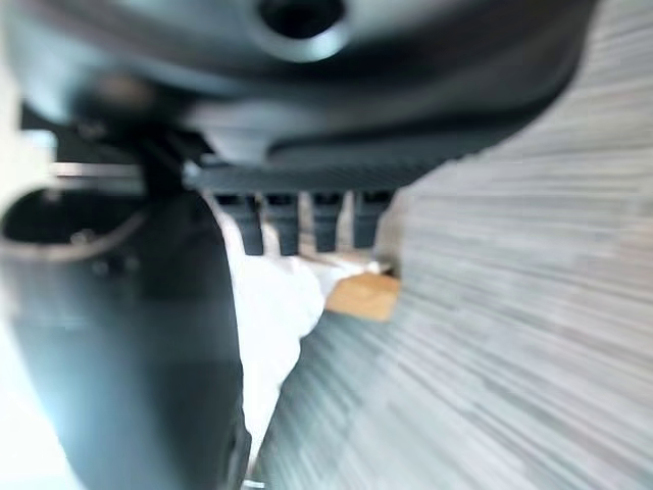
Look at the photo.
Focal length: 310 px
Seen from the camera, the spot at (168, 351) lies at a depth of 8.0 centimetres.
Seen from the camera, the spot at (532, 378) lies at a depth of 66.9 centimetres.
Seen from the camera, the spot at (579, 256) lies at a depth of 65.1 centimetres.
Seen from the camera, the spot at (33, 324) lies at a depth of 6.3 centimetres.
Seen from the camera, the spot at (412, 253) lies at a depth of 99.5 centimetres.
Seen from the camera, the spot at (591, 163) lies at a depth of 66.8 centimetres.
